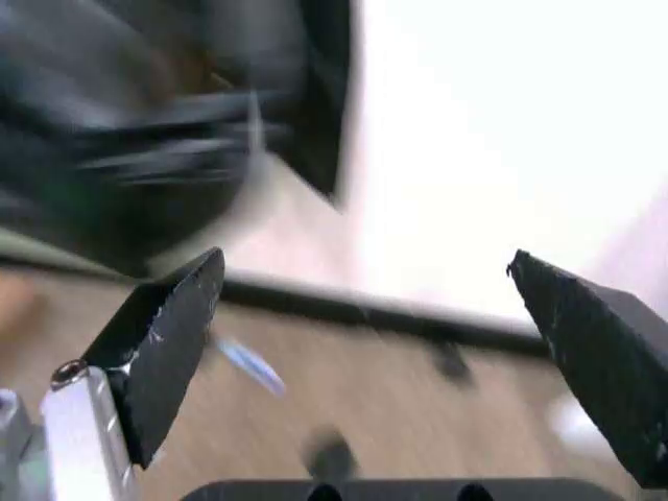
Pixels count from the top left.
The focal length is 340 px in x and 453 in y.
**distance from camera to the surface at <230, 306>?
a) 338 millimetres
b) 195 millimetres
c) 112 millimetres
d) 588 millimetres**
d

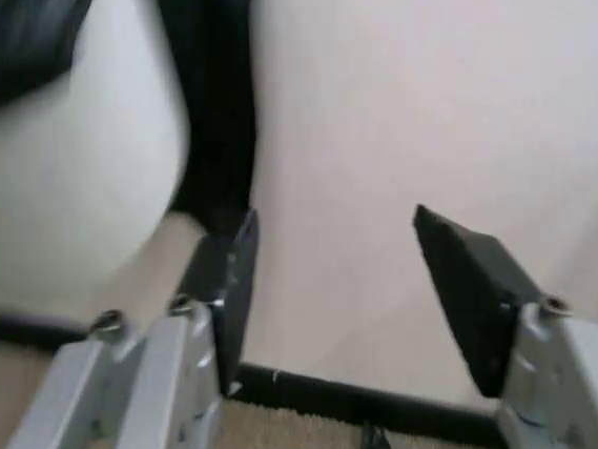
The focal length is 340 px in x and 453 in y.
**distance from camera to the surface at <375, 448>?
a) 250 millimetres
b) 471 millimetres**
b

